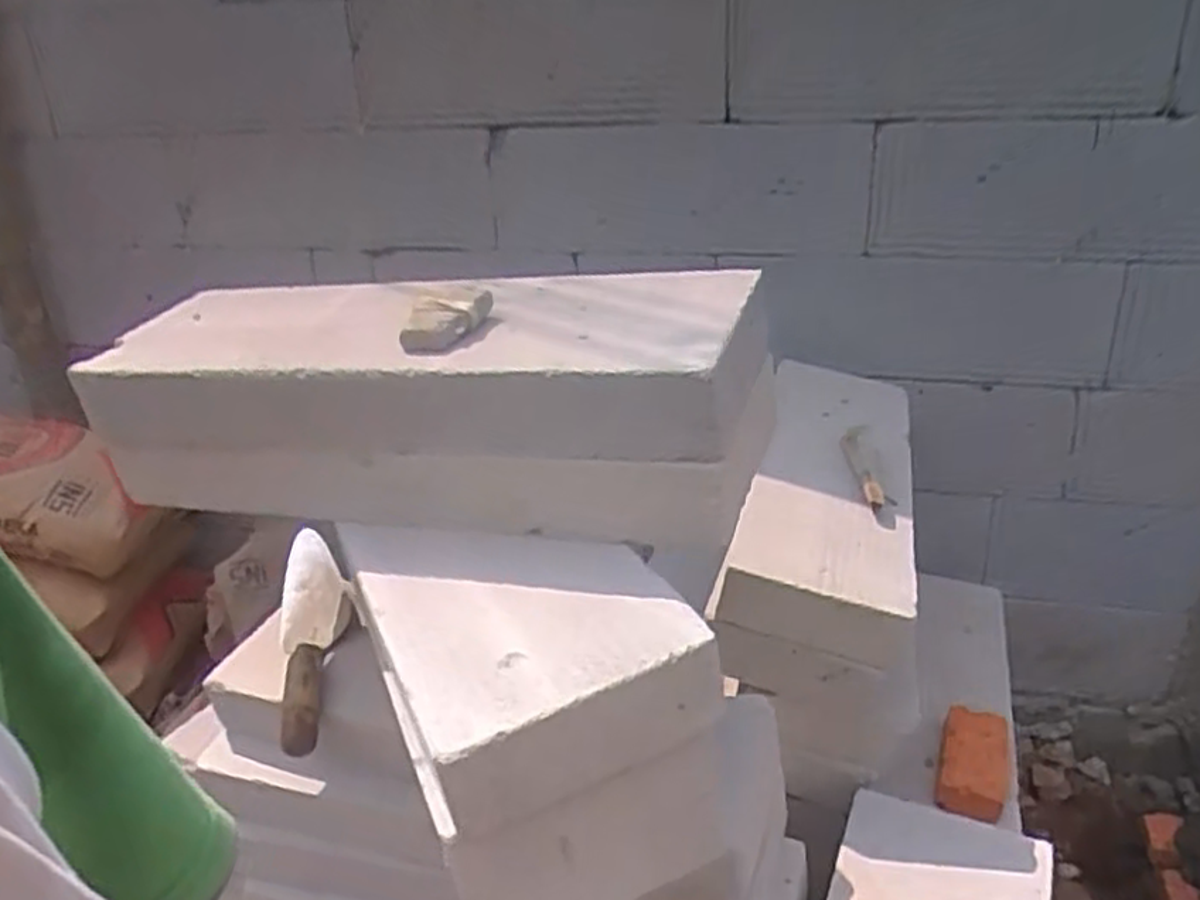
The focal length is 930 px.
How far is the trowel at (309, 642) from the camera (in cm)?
101.0
